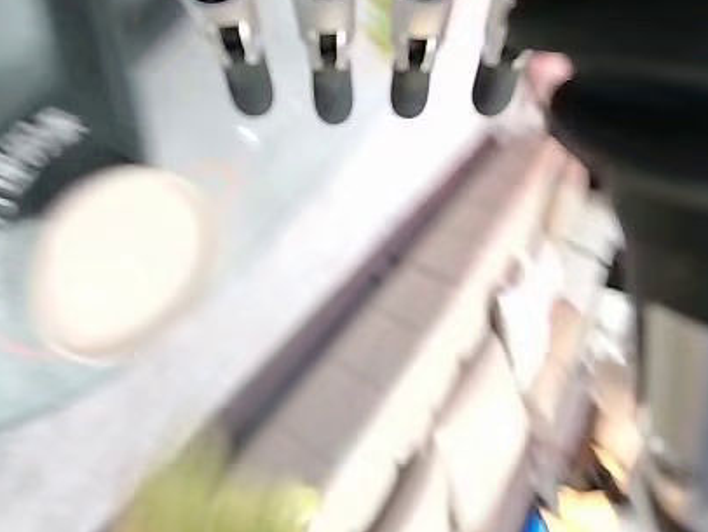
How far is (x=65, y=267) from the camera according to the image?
463 millimetres

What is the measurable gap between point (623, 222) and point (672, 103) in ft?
0.09

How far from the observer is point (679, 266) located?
0.305 ft

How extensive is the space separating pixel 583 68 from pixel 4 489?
1209 millimetres

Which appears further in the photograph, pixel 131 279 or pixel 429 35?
pixel 131 279

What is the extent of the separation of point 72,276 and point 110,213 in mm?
61

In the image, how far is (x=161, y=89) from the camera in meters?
0.50

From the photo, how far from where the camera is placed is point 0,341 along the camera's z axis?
47.3cm

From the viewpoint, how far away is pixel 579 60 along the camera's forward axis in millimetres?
77

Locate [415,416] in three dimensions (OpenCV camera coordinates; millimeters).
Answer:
(186, 445, 1634)

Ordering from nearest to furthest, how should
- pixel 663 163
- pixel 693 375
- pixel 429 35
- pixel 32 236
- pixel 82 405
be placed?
pixel 663 163 < pixel 693 375 < pixel 429 35 < pixel 32 236 < pixel 82 405

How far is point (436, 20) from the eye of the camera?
158 millimetres

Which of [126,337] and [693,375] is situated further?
[126,337]

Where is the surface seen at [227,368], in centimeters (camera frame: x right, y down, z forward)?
(-31.9, 26.1, 141.1)

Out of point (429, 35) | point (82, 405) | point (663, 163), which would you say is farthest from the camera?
point (82, 405)

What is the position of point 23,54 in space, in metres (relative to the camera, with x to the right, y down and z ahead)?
(-0.240, -0.154, 0.402)

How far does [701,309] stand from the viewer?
97 mm

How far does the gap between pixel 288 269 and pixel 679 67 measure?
4.602 ft

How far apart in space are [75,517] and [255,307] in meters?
0.57

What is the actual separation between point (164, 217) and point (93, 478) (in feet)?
2.93

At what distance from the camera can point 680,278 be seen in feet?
0.31

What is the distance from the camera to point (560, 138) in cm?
9.4
